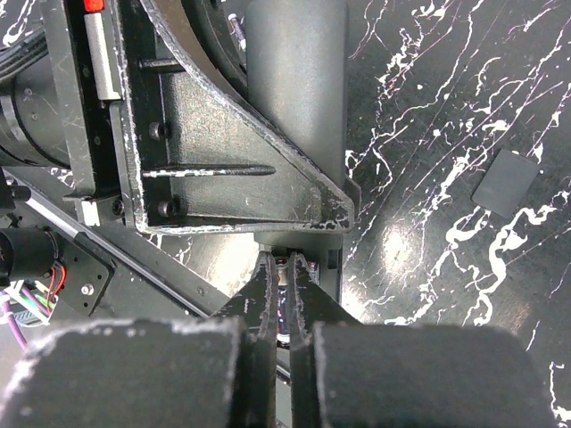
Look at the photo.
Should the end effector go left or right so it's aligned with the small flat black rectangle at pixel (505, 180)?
Right.

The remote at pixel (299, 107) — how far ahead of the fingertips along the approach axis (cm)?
About 3.1 centimeters.

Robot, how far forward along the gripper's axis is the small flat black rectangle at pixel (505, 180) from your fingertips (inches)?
About 6.0 inches.

